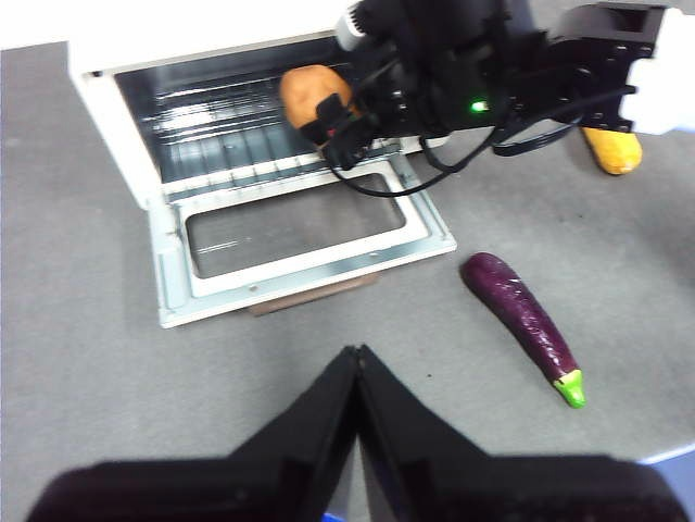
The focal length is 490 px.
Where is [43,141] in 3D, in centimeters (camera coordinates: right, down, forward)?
(-39.8, -15.3, 63.3)

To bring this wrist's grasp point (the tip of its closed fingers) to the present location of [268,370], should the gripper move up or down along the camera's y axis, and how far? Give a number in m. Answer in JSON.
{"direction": "down", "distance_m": 0.073}

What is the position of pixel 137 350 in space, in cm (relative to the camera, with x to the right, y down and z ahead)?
(-21.0, 8.6, 47.6)

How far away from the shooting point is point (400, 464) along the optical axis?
7.2 cm

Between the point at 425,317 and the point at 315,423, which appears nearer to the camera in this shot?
the point at 315,423

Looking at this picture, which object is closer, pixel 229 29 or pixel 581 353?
pixel 229 29

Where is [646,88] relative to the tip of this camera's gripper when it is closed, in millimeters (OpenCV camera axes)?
(160, -125, 151)

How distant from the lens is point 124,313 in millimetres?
498

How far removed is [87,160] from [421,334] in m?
0.46

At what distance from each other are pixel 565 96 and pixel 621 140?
1.120ft

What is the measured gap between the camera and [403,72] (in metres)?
0.35

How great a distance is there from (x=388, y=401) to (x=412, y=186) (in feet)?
1.53

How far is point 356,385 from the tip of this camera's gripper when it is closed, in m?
0.02

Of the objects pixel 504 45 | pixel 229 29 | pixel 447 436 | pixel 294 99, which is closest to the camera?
pixel 447 436

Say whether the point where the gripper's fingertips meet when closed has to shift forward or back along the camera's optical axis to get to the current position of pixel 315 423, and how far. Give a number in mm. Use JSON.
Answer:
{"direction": "back", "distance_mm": 34}

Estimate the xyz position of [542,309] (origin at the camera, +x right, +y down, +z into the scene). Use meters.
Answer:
(0.176, 0.045, 0.467)

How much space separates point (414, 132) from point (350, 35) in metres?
0.09

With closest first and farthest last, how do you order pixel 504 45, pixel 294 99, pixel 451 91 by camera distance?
1. pixel 504 45
2. pixel 451 91
3. pixel 294 99

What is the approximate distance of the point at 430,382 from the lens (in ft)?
1.51

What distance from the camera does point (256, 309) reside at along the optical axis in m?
0.48

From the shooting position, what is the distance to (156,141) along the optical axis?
55.7 centimetres

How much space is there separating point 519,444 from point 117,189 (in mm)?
515

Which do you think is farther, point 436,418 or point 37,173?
point 37,173

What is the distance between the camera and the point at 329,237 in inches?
21.78

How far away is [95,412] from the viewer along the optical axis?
443 millimetres

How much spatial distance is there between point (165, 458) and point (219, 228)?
0.24 m

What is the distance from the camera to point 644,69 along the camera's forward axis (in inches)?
10.61
